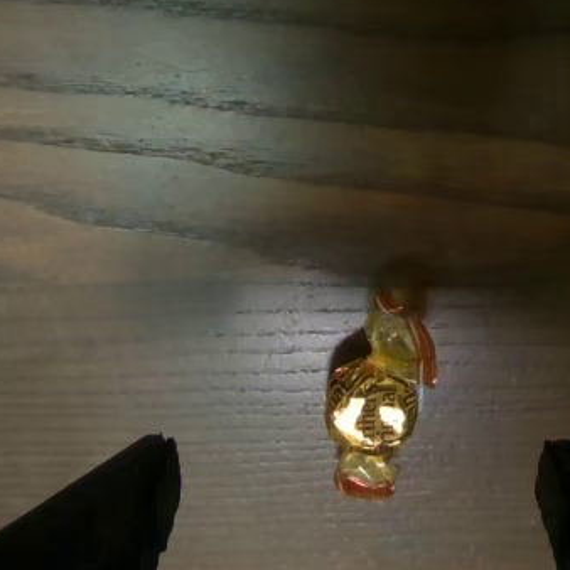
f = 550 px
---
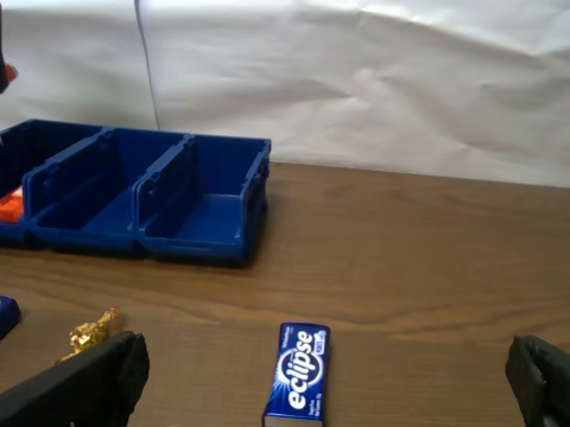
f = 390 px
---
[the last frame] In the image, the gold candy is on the left.
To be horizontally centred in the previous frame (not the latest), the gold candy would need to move left.
